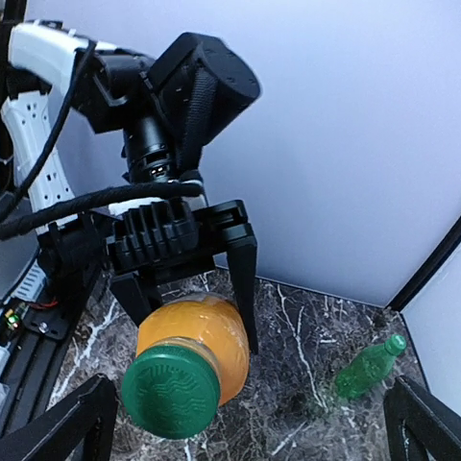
Question: how far left or right do the fingers have to go to be in line with the green cap at (169, 386)
I need it in cm. Roughly is fine. Digits only. Positive means right.
Answer: -3

Question: does the gripper need to shift left to line up with the orange juice bottle
Answer: yes

Question: What is the projected distance from the fingertips to the orange juice bottle along the approach direction, in cm? Roughly is fine. Digits only.
Answer: 2

